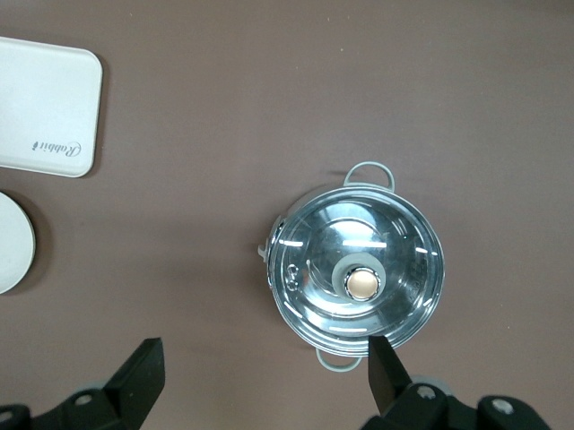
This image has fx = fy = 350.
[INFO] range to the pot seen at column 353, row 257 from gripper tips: 0.300 meters
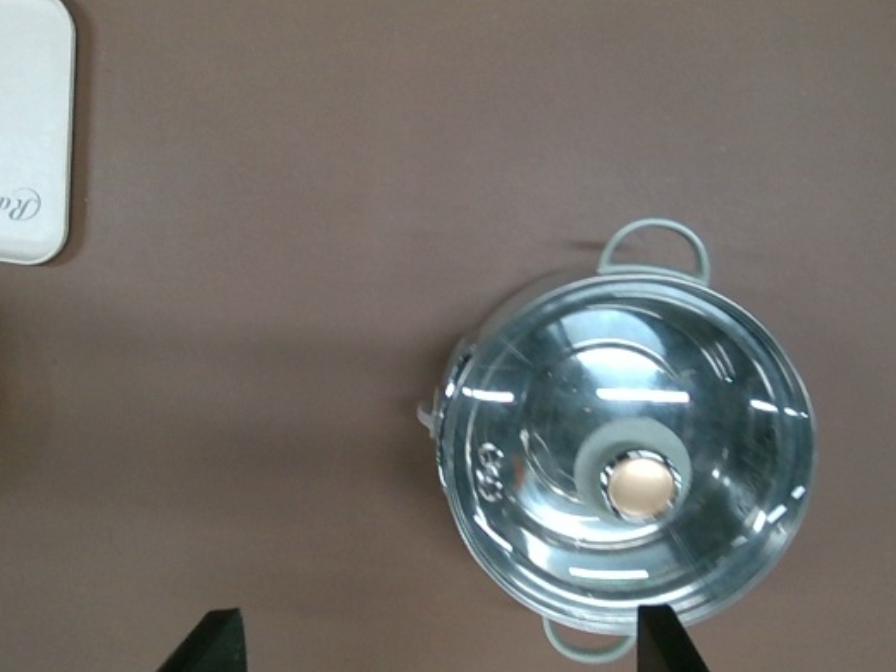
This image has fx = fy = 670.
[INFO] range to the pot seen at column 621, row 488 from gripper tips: 0.237 meters
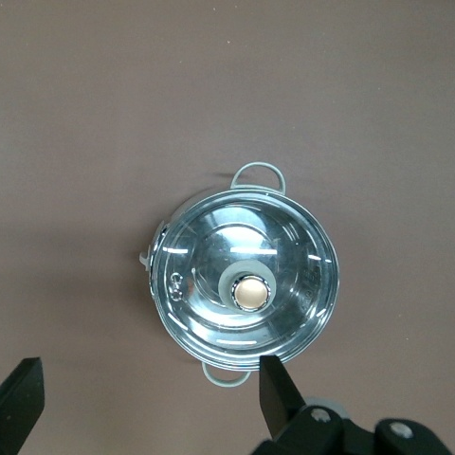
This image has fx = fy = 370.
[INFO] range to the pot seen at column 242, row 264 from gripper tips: 0.293 meters
